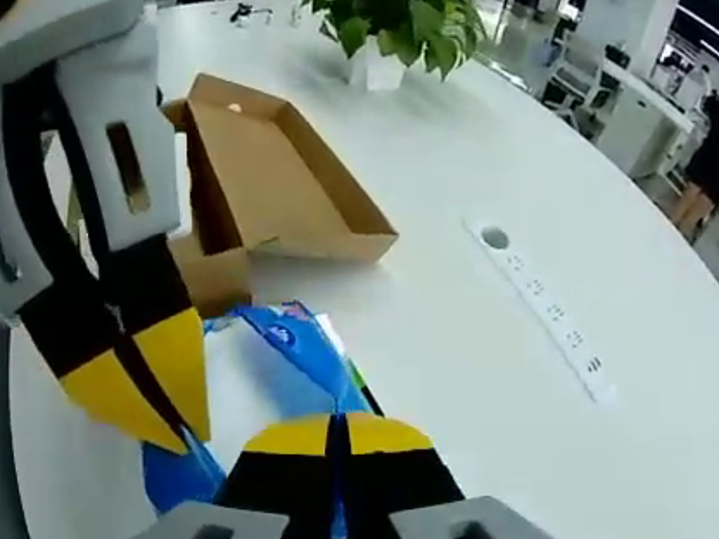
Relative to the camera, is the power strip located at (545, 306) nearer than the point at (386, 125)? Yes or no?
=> yes
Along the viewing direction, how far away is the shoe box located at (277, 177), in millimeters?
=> 396
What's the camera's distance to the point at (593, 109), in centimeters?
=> 244.9
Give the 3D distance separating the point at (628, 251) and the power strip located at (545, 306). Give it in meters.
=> 0.280
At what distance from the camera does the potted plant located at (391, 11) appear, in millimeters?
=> 521
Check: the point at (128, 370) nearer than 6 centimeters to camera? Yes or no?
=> no
